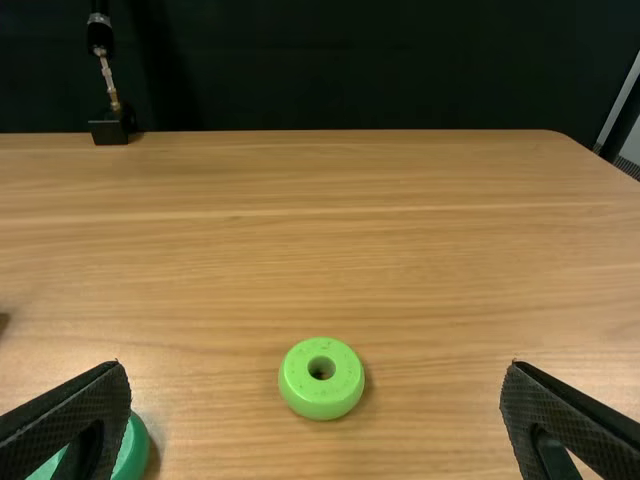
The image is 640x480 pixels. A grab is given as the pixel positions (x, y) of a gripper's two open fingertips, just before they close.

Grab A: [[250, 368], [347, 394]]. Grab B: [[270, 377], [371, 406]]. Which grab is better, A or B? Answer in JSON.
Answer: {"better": "B", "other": "finger_hits_object"}

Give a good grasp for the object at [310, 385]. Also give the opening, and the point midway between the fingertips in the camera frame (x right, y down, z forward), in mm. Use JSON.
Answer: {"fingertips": [[262, 380], [377, 388]], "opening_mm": 74, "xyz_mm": [4, 91, 248]}

